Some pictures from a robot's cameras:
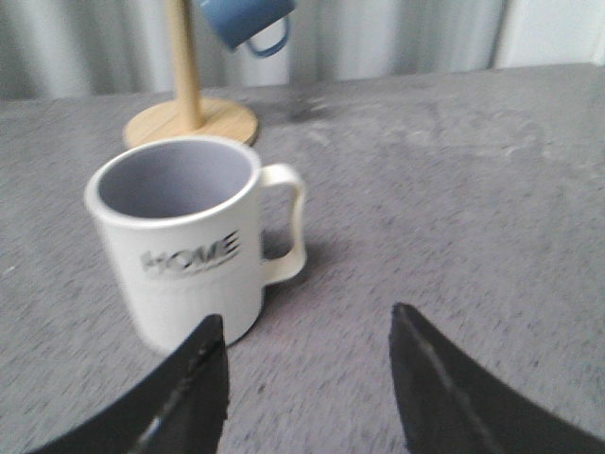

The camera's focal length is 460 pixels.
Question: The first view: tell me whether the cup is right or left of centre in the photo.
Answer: Left.

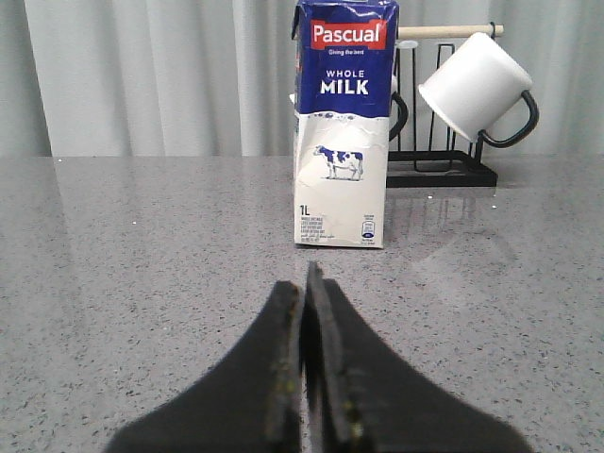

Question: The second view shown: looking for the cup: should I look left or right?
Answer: Right.

